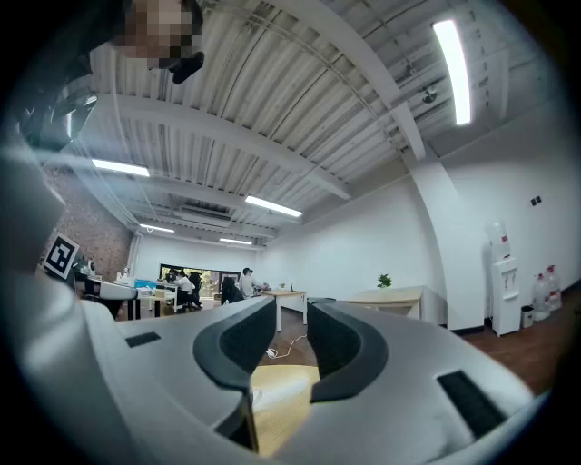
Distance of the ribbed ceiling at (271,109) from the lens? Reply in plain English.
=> Approximately 1.37 m.
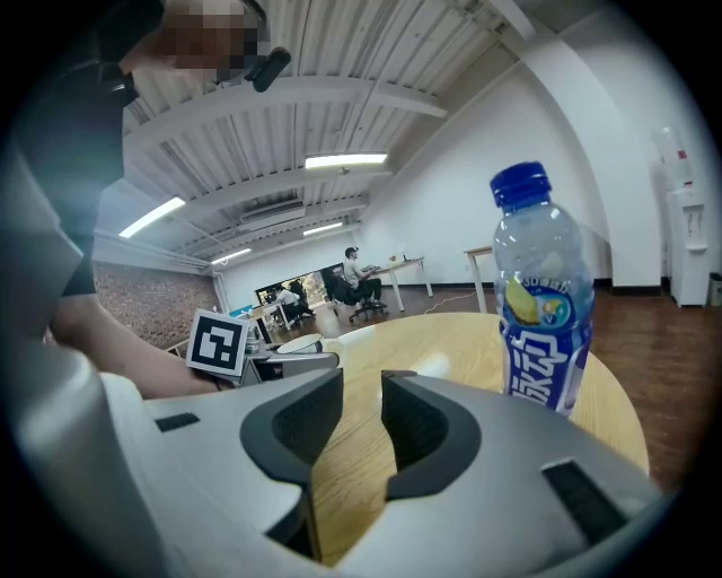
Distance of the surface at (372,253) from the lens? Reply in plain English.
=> Approximately 5.39 m.
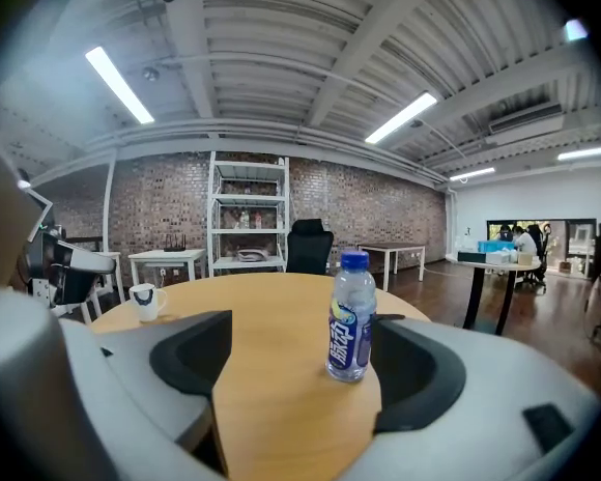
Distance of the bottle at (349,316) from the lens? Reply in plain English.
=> Approximately 0.20 m.
